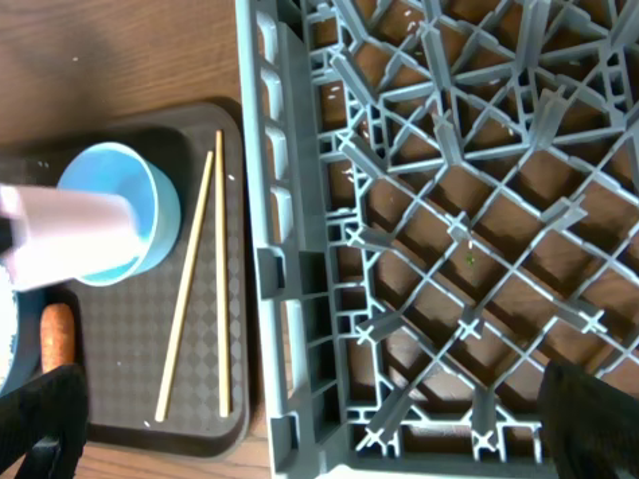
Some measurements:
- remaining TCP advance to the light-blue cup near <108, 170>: 30 centimeters
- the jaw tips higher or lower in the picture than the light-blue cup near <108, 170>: lower
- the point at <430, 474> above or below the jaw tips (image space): below
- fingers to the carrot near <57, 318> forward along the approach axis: 27 centimeters
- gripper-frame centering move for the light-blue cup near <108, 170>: left: 19 centimeters, down: 3 centimeters
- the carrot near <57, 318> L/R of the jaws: left
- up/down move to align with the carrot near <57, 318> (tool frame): down: 17 centimeters
